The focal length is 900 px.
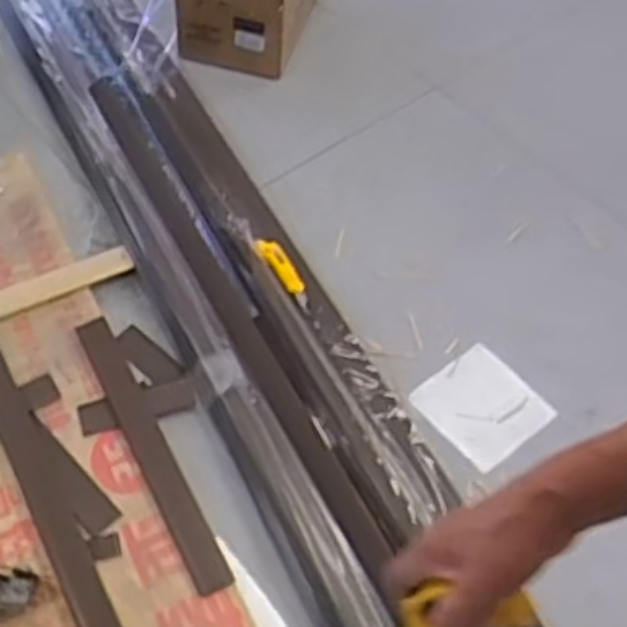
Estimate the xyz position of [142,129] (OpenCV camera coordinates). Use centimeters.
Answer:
(-39.2, -42.2, 200.0)

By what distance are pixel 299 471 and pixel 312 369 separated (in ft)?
0.689

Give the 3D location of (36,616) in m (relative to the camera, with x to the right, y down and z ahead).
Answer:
(-0.426, 0.460, 1.383)

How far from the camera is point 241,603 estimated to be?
140.5 cm

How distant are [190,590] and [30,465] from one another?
35.2 centimetres

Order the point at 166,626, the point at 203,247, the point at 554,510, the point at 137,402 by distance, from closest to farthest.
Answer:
1. the point at 554,510
2. the point at 166,626
3. the point at 137,402
4. the point at 203,247

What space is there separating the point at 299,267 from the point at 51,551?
0.714m

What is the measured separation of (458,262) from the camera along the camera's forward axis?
1.833 metres

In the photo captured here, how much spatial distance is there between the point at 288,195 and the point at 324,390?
474mm

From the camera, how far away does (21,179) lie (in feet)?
6.254

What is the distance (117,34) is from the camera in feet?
7.521

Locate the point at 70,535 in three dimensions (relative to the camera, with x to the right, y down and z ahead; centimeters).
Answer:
(-39.5, 35.5, 145.7)

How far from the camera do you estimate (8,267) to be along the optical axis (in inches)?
71.10

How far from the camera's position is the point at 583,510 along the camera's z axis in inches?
22.03

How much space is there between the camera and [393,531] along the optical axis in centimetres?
145.7

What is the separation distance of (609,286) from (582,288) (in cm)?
5.5

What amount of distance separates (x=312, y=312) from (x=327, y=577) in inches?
20.39

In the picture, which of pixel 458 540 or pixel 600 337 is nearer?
pixel 458 540

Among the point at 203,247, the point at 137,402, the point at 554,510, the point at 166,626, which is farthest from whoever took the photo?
the point at 203,247

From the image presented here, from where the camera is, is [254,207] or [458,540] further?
[254,207]

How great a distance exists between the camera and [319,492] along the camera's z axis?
149.4 centimetres

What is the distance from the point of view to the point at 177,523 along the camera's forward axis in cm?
147.4

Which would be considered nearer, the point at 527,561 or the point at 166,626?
the point at 527,561
